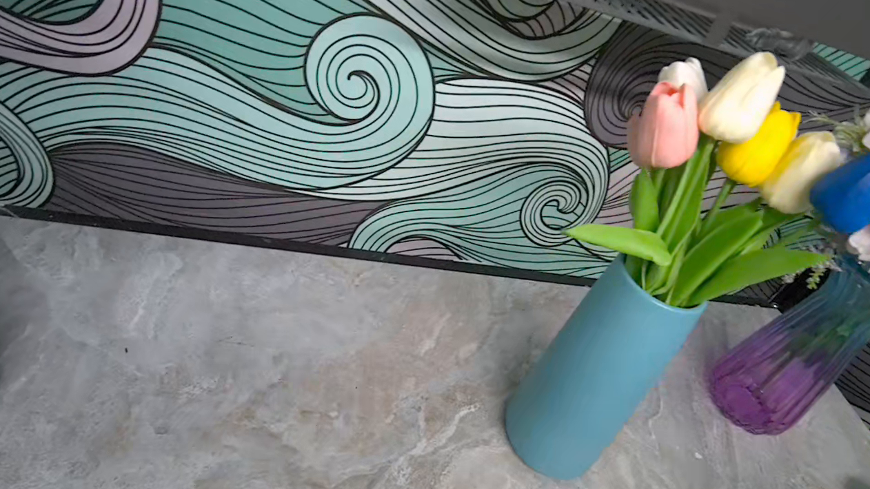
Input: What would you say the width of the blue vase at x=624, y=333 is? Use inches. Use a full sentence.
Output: The blue vase at x=624, y=333 is roughly 3.3 inches across.
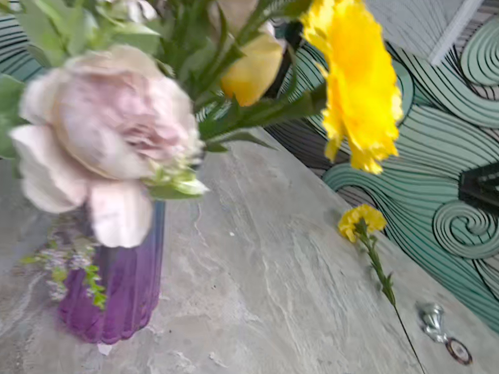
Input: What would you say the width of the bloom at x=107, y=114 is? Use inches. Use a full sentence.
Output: The bloom at x=107, y=114 is roughly 2.1 inches across.
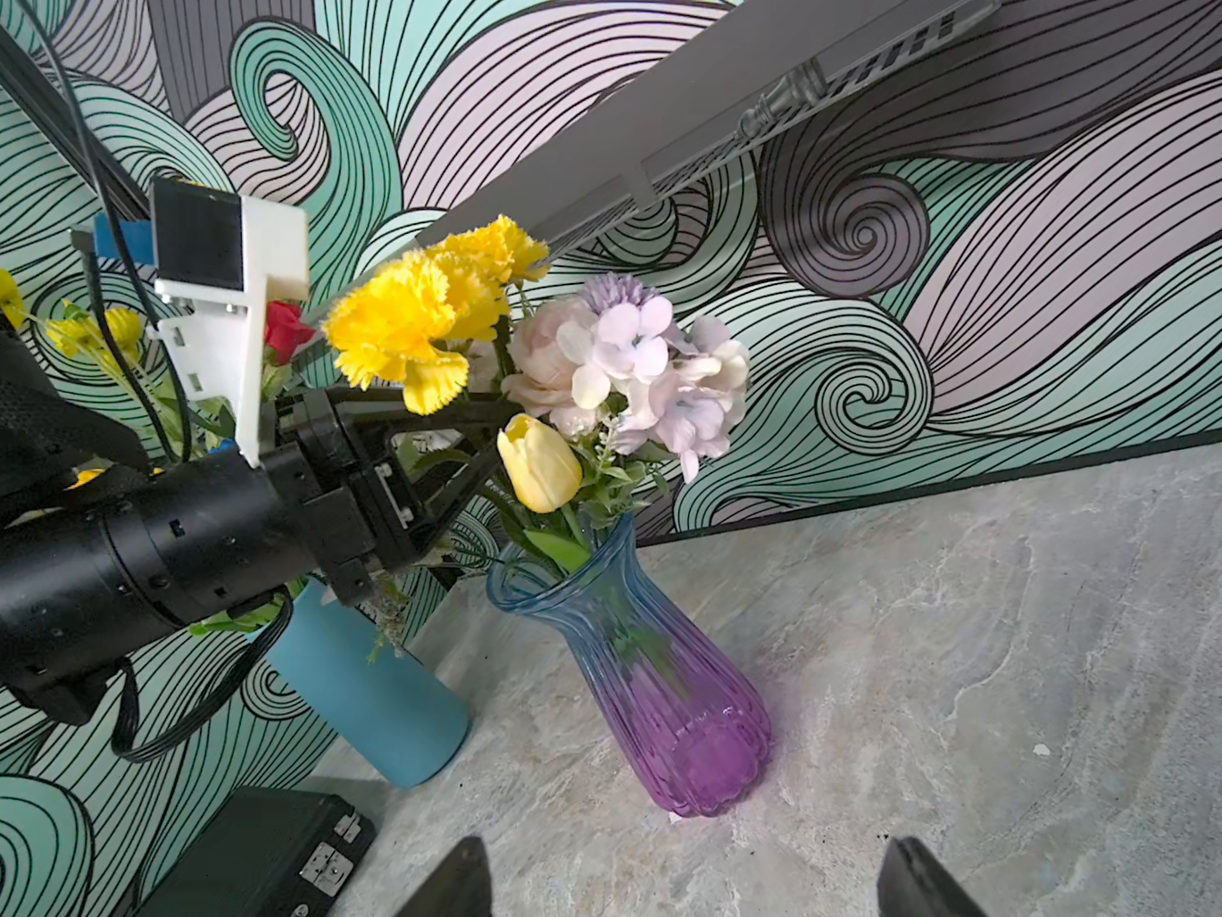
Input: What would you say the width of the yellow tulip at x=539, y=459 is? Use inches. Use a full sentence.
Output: The yellow tulip at x=539, y=459 is roughly 1.2 inches across.
